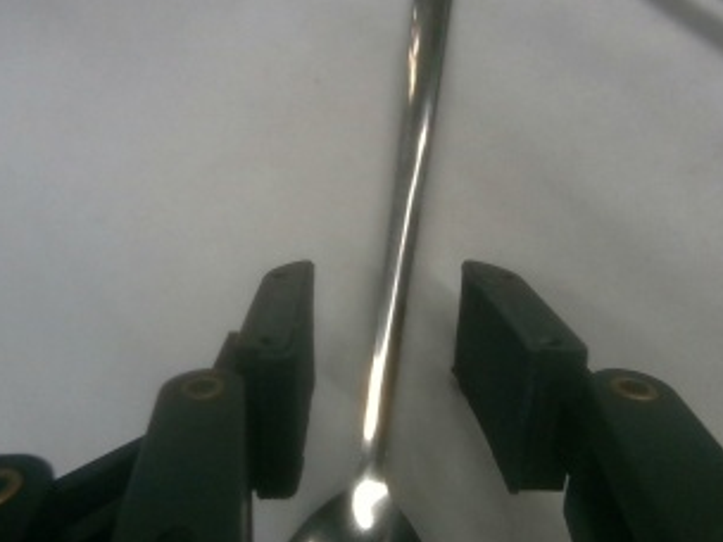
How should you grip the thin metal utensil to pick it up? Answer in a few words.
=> Close gently around its handle
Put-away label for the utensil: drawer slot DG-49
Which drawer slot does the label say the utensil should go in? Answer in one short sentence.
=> The utensil should go in drawer slot DG-49.
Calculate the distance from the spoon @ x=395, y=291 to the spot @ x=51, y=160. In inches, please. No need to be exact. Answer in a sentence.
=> In the real scene, the spoon @ x=395, y=291 and the spot @ x=51, y=160 are separated by 4 inches, point to point.
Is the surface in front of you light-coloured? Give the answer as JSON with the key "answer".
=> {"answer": "yes"}
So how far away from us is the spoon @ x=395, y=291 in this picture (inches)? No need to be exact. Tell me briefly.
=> From the lens, the spoon @ x=395, y=291 is about 5 inches away.
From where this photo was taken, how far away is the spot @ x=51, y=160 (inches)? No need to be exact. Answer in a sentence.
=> From the viewpoint of this photo, the spot @ x=51, y=160 is 5 inches away.
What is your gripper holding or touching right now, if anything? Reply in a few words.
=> Nothing, the jaws are open
